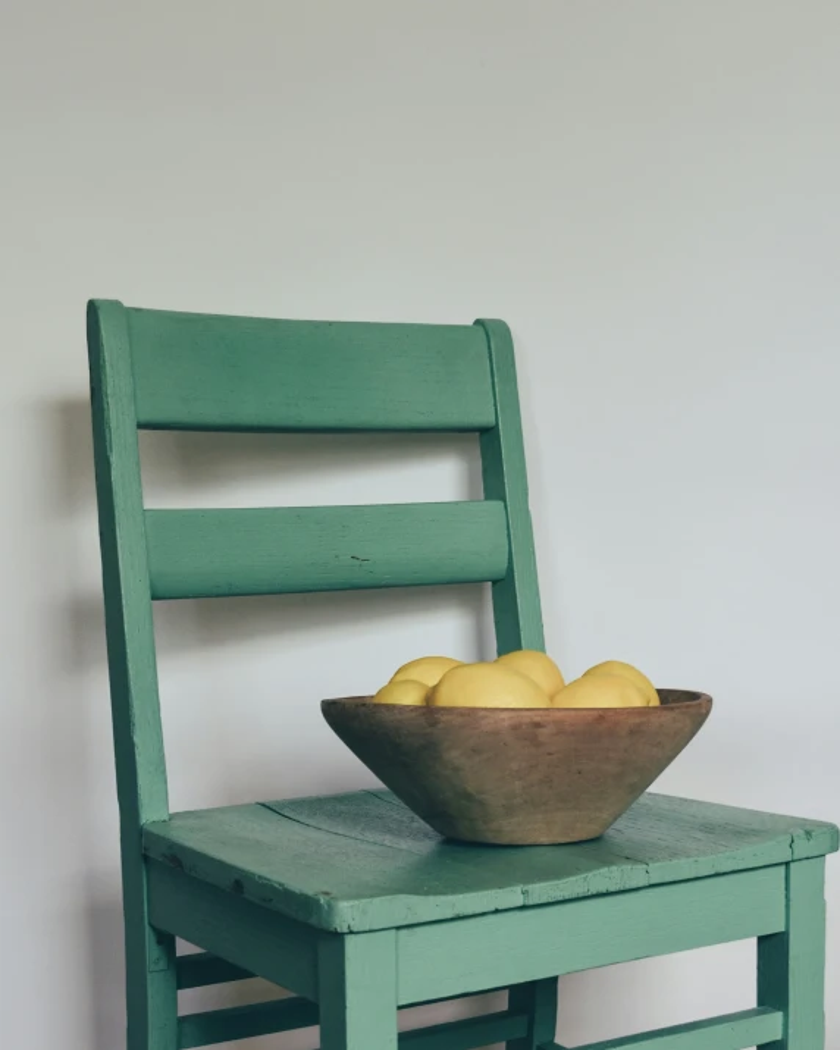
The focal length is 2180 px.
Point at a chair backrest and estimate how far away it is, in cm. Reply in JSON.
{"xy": [291, 539], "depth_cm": 166.7}
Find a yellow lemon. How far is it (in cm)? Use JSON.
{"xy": [486, 689], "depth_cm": 137.7}
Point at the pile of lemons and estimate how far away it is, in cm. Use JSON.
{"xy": [514, 685], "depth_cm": 138.5}
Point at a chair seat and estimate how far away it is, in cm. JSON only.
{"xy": [455, 878], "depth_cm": 134.4}
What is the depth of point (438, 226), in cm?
191.7
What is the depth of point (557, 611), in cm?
194.1
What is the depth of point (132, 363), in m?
1.615
